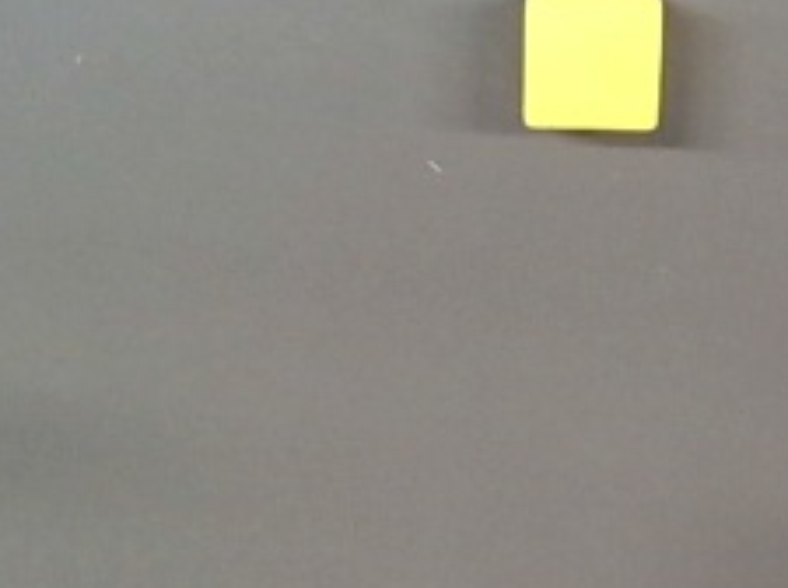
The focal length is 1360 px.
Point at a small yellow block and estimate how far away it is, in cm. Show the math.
Location: (590, 43)
Edge pixels: (523, 61), (660, 61)
Size in pixels = 660 - 523 = 137 px
Real size ≈ 4.9 cm
Distance = focal length · real size / size in pixels = 1360 · 4.9 / 137 = 48.6 cm
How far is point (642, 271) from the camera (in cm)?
55.4
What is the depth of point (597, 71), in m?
0.491
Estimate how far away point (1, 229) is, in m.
0.557
